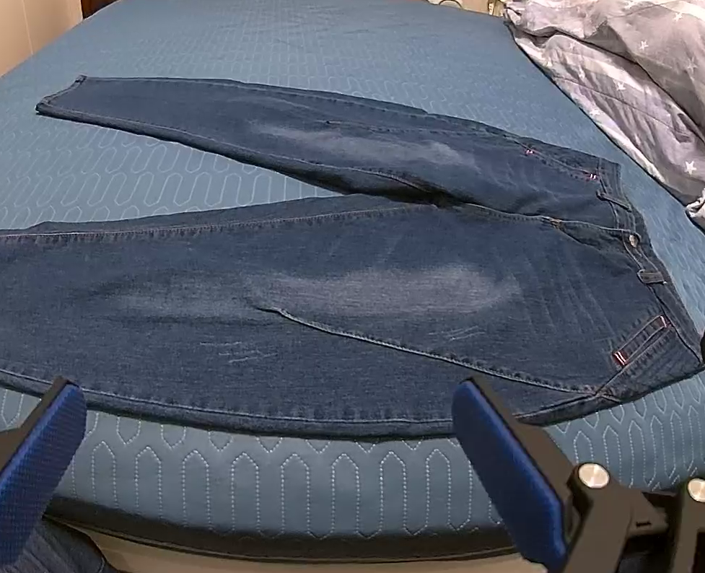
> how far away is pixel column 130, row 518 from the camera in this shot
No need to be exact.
About 26 centimetres from the camera.
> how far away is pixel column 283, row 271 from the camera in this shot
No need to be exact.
About 39 centimetres from the camera.
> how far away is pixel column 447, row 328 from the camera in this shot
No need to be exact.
About 37 centimetres from the camera.
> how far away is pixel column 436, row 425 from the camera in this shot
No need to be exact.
About 31 centimetres from the camera.
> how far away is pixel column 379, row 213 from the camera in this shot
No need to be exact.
About 46 centimetres from the camera.
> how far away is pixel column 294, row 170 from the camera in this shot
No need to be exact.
About 50 centimetres from the camera.
